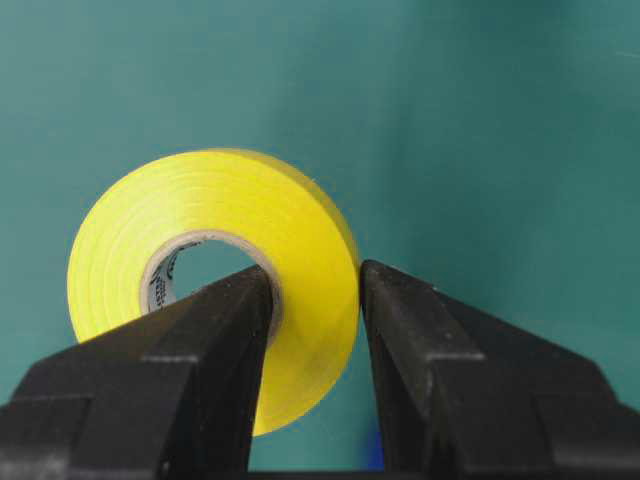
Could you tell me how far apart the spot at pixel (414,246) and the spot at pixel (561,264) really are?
5.7 cm.

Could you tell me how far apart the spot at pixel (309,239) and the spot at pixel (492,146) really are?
12.4 cm.

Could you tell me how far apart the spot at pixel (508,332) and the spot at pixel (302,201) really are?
6.8 cm.

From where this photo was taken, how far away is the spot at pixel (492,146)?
24.8 cm.

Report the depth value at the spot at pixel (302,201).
15.0 cm.

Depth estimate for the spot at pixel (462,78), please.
24.9 cm.

